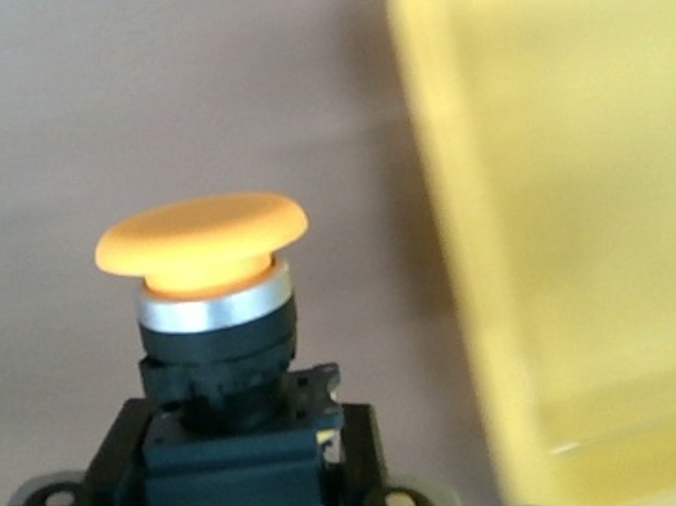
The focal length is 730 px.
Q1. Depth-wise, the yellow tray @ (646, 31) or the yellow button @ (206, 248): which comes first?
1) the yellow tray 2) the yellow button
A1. 2

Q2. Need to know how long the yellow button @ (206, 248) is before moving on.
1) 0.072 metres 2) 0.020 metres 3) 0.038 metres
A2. 3

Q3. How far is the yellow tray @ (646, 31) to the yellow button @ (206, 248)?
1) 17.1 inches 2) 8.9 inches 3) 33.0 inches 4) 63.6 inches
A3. 2

